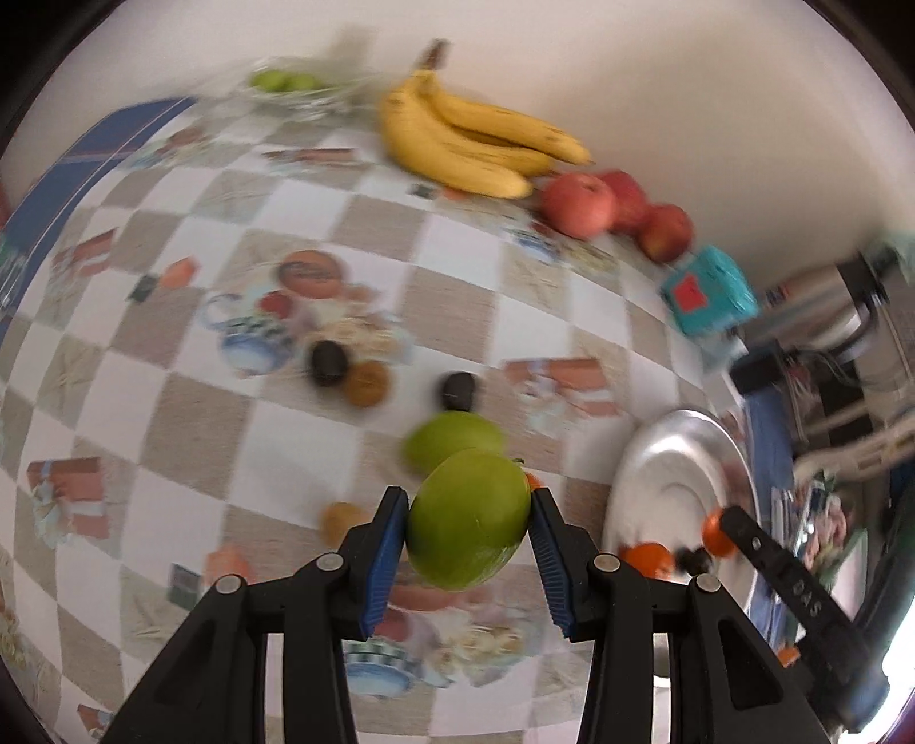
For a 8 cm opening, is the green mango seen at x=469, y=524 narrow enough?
Yep.
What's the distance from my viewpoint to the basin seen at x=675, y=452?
Around 26.7 cm.
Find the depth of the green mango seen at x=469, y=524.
That's 9.7 cm.
